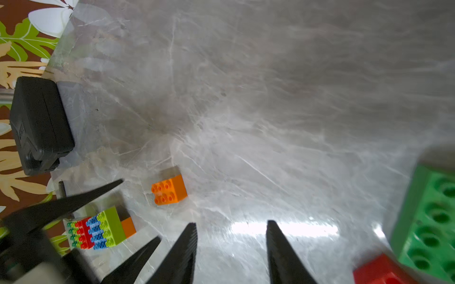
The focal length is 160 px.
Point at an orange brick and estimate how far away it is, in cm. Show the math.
Position in the image: (169, 190)
Opposite edges: (165, 180), (173, 203)
Apparent span = √((173 − 165)² + (203 − 180)²) = 24 px
Real span ≈ 3.2 cm
Distance = focal length × real span / apparent span = 160 × 3.2 / 24 = 21.3 cm
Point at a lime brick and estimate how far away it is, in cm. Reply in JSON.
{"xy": [114, 236], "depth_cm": 29.4}
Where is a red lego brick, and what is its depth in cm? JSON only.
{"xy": [381, 271], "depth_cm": 12.2}
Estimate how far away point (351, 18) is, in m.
0.121
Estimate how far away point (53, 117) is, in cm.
39.9
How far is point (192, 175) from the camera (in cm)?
22.5
